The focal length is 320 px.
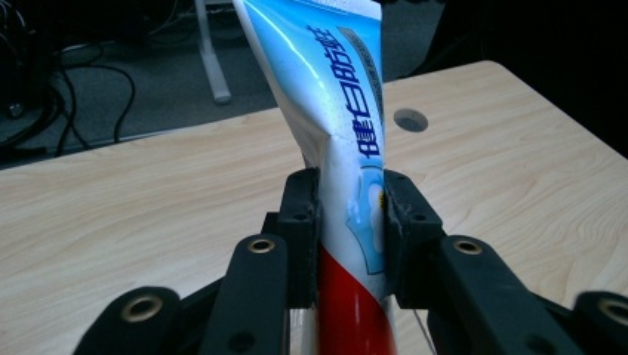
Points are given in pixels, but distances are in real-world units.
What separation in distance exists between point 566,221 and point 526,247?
0.075 metres

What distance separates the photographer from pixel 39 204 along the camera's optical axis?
1.033 feet

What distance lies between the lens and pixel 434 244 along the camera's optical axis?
0.076 m

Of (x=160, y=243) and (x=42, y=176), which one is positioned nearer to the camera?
(x=160, y=243)

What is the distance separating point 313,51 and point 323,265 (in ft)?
0.201

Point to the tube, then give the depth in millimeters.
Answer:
(336,111), 91 millimeters

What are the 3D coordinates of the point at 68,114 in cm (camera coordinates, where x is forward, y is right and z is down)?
(122.6, -94.0, -24.1)

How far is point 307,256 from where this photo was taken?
3.05 inches

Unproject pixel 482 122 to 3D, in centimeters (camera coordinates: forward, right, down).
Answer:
(46.1, 24.5, -8.0)

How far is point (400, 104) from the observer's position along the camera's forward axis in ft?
1.531

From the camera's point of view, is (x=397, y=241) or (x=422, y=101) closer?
(x=397, y=241)

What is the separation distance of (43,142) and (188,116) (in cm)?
50.2

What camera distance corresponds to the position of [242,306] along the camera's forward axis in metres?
0.054

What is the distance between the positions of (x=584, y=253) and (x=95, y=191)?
0.524 meters

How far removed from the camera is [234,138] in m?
0.394

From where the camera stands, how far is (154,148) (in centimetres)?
37.2

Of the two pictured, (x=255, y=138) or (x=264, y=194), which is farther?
(x=255, y=138)

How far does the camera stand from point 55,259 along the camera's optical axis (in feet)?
0.934
